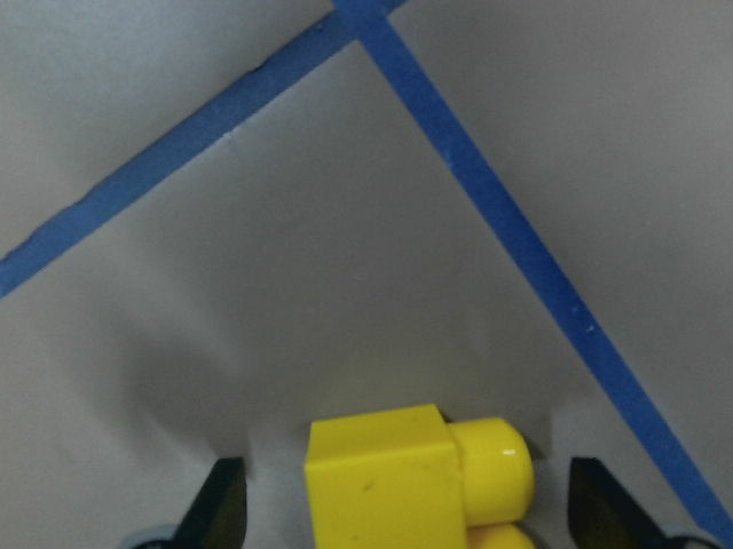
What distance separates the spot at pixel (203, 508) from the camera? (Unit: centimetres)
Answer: 12 centimetres
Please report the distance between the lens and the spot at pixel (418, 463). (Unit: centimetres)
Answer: 13 centimetres
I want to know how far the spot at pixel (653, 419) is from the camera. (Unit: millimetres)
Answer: 162 millimetres
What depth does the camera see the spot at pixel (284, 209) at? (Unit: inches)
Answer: 6 inches
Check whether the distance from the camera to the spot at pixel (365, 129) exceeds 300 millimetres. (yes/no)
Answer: no
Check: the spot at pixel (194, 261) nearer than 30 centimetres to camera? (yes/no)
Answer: yes
